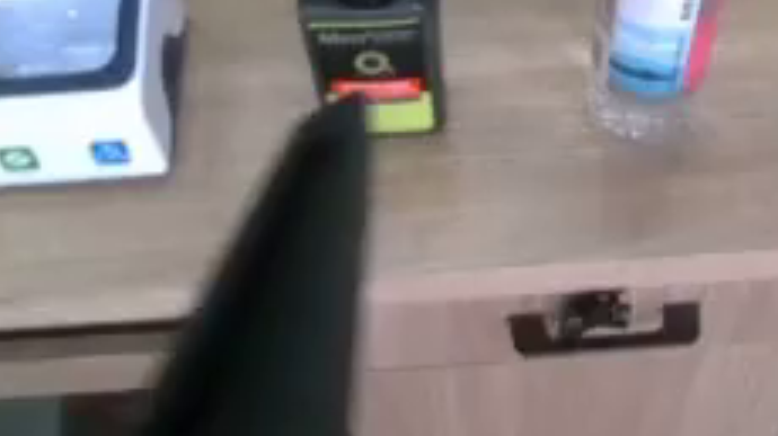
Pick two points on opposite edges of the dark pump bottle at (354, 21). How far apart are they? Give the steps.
Real size ≈ 6.2 cm
Edge pixels: (303, 27), (437, 13)
Size in the image = √((437 − 303)² + (27 − 13)²) = 135 px
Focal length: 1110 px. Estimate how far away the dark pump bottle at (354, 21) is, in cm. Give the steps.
Distance = focal length × real size / size in the image = 1110 × 6.2 / 135 = 51.0 cm
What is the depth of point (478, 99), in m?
0.597
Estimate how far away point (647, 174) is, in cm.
57.6
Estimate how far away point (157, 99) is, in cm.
55.3
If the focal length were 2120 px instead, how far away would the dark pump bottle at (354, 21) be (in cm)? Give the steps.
Distance = focal length × real size / size in the image = 2120 × 6.2 / 135 = 97.4 cm
